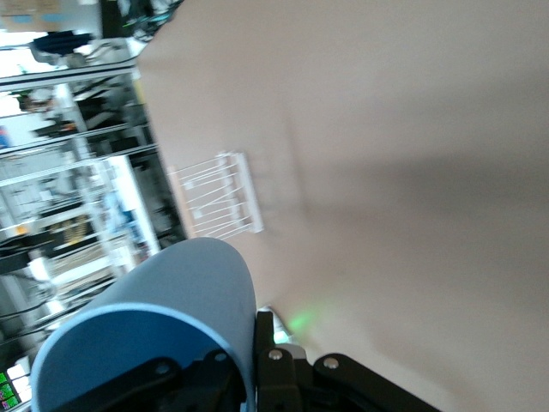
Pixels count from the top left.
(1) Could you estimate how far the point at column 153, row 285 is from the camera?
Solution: 4.5 in
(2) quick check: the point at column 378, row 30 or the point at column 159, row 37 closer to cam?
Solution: the point at column 378, row 30
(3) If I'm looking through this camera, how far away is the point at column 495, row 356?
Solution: 18.8 in
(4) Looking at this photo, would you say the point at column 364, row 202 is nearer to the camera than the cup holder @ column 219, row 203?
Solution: yes
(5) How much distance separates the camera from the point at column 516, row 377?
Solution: 18.1 in
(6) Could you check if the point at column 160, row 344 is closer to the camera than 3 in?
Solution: no
